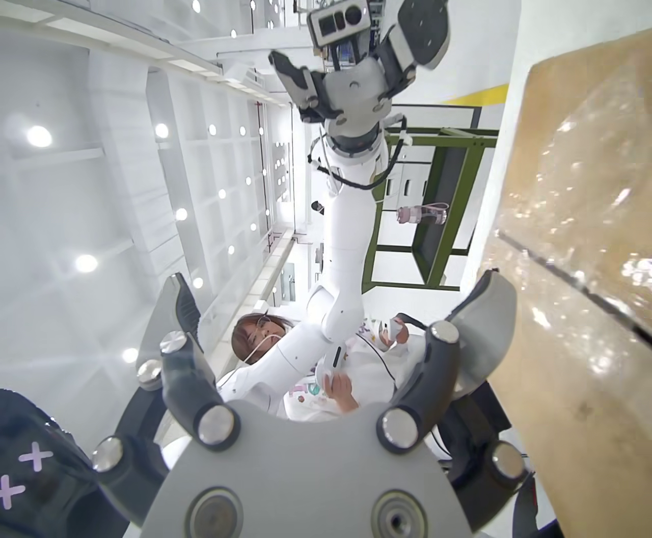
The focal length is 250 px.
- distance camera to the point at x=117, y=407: 135in
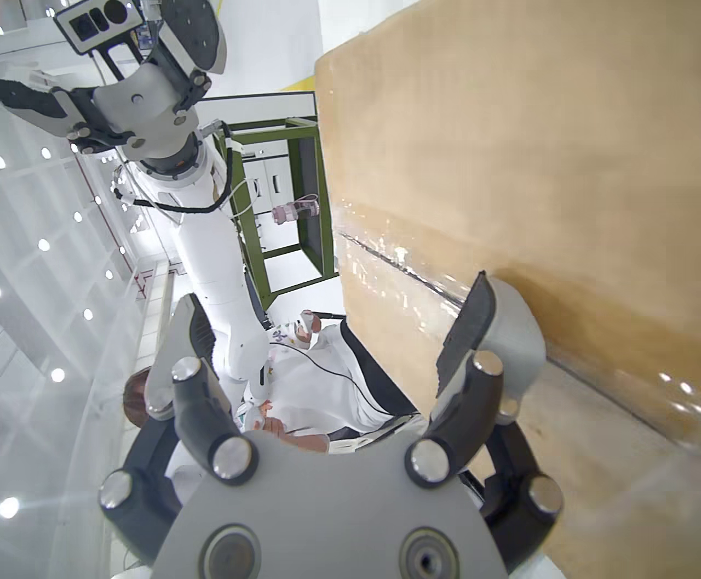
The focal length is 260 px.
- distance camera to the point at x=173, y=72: 7in
